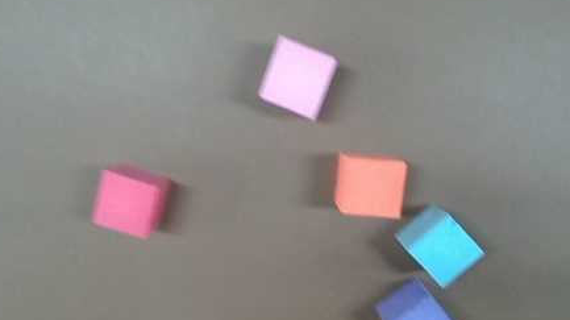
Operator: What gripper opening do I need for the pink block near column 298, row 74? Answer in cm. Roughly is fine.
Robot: About 6cm.
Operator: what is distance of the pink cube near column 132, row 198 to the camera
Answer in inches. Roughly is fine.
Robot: About 21in.
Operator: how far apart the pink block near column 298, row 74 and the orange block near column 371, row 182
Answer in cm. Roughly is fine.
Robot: About 13cm.
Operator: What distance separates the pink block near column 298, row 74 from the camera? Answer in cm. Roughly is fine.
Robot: About 51cm.
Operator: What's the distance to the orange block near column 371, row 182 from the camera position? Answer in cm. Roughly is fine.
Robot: About 53cm.
